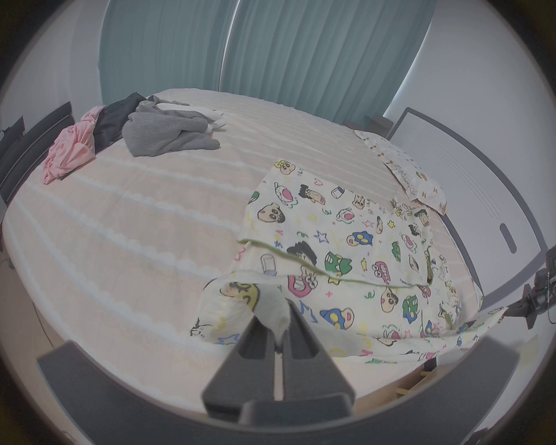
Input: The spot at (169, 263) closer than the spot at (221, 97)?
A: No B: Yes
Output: B
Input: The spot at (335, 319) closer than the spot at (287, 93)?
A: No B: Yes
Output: B
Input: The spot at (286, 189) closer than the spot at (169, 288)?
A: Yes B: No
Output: B
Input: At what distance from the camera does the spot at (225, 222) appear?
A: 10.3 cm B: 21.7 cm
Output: B
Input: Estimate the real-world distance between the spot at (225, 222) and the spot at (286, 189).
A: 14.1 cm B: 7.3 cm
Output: A
